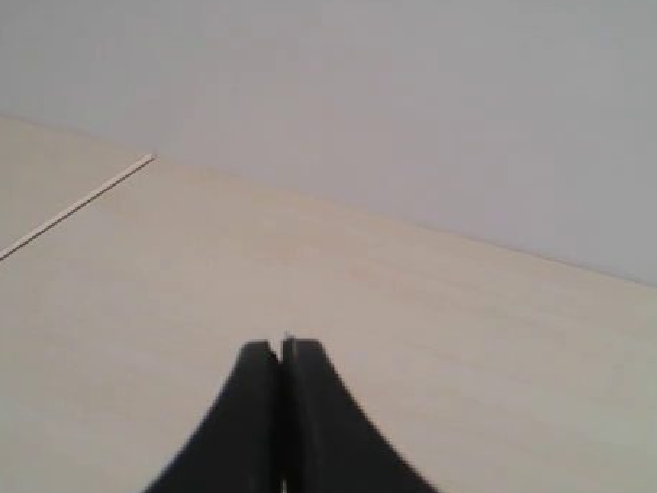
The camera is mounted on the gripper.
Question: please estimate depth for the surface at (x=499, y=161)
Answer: The camera sees the surface at (x=499, y=161) at a depth of 25.0 in.

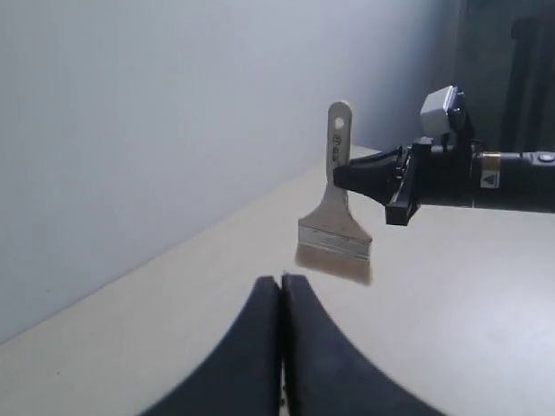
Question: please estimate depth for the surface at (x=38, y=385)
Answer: The camera sees the surface at (x=38, y=385) at a depth of 22.4 in.

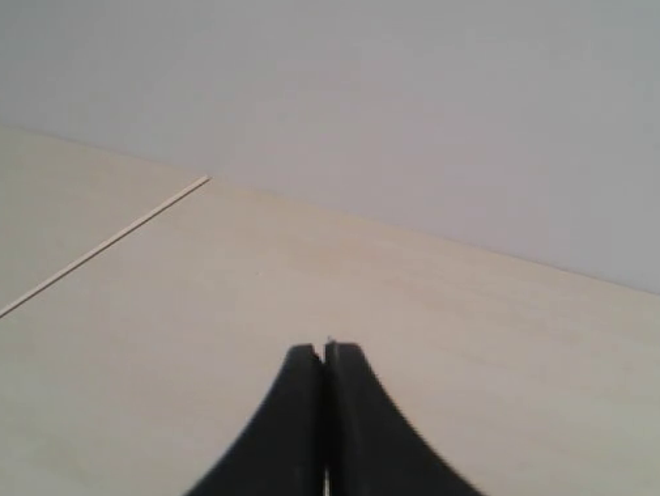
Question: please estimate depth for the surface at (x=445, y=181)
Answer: The camera sees the surface at (x=445, y=181) at a depth of 25.5 in.

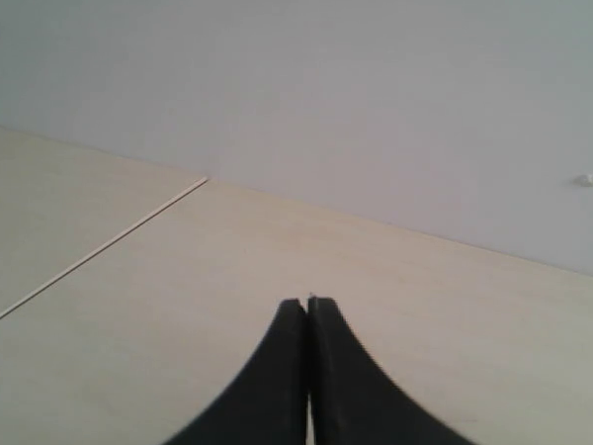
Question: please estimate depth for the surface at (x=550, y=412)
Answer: The camera sees the surface at (x=550, y=412) at a depth of 16.0 in.

